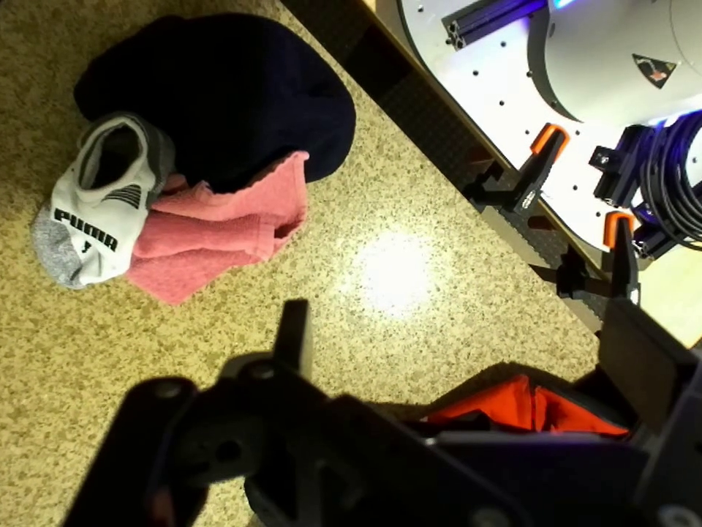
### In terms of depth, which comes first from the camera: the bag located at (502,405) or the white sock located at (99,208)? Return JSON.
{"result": "white sock"}

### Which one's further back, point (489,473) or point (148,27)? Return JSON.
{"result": "point (148,27)"}

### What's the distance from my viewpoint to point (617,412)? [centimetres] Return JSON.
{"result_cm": 52.1}

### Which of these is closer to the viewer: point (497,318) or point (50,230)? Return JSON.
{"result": "point (50,230)"}

